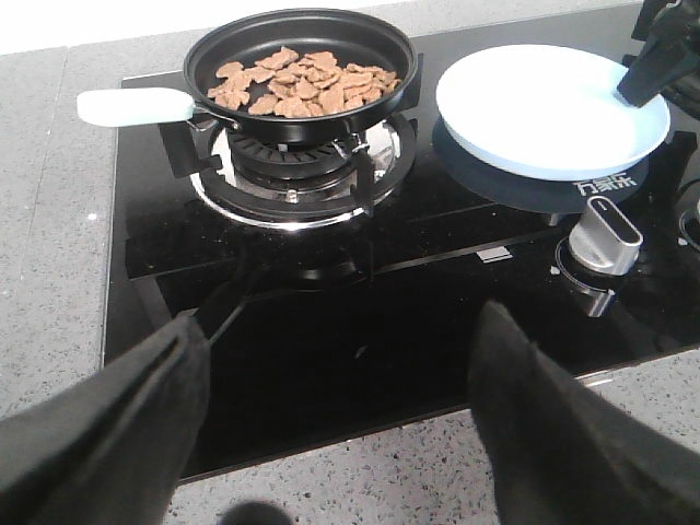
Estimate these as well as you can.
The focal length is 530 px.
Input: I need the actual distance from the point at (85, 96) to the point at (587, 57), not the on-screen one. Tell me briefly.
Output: approx 42.0 cm
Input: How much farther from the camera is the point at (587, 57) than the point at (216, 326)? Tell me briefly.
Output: Just about 16.0 cm.
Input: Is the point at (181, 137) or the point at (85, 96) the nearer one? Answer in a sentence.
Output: That's the point at (85, 96).
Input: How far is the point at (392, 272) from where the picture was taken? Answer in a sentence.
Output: I'd estimate 35.5 cm.
